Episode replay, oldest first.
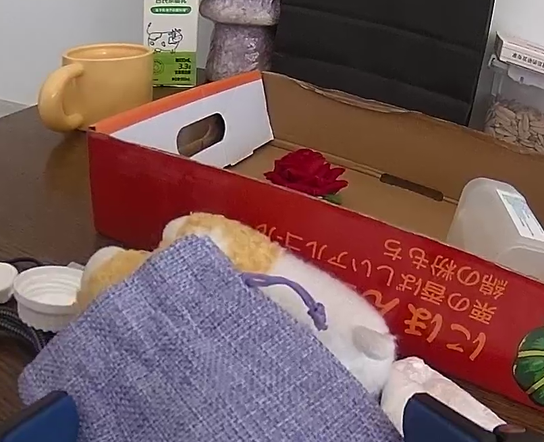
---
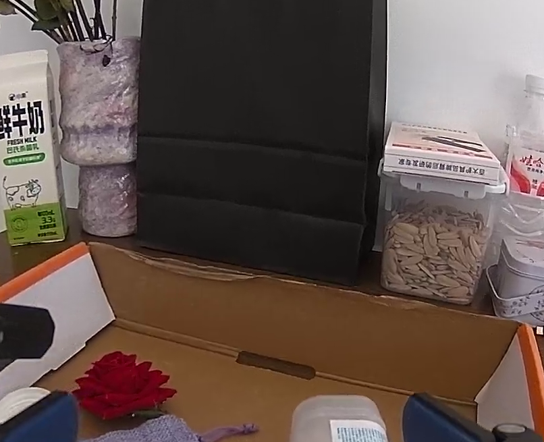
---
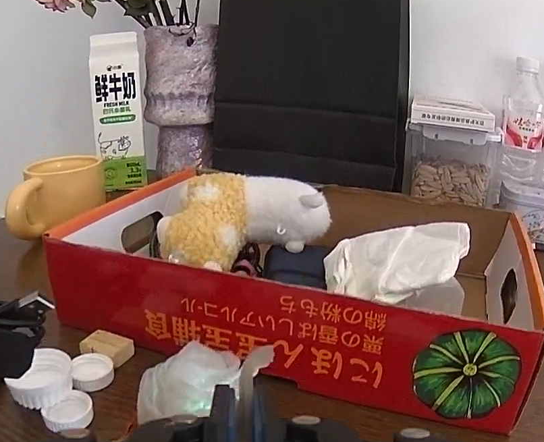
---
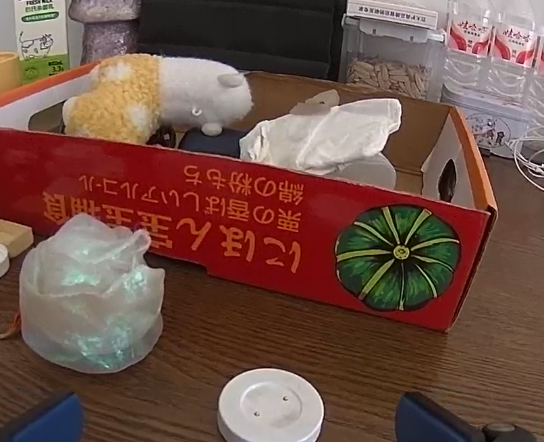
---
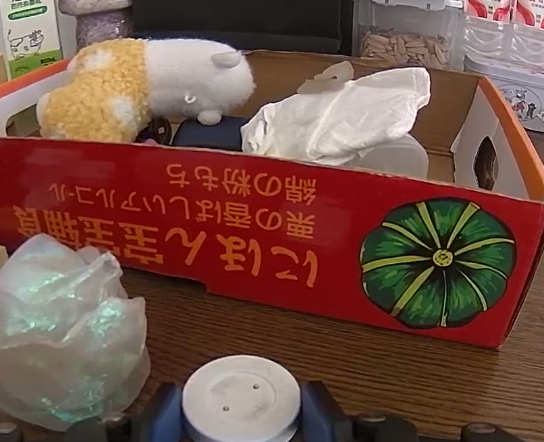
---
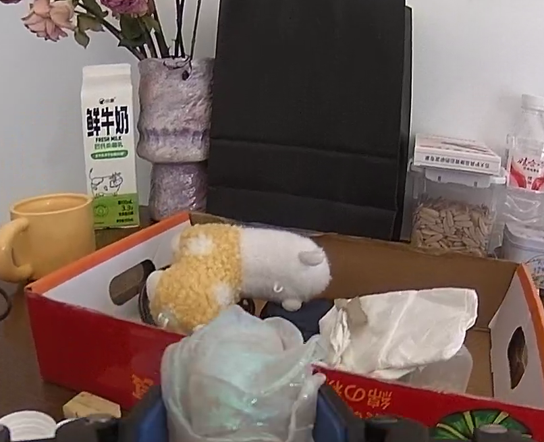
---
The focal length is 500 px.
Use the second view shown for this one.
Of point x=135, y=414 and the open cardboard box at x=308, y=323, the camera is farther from the open cardboard box at x=308, y=323.
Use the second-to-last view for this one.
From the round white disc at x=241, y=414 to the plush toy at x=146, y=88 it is 22 centimetres.
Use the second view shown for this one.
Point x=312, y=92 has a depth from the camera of 45 centimetres.
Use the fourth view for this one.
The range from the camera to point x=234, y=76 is 34 centimetres.
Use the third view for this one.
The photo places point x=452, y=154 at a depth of 58 centimetres.
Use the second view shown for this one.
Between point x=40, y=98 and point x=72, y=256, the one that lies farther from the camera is point x=40, y=98.
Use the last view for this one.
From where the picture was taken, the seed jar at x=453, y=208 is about 57 centimetres away.
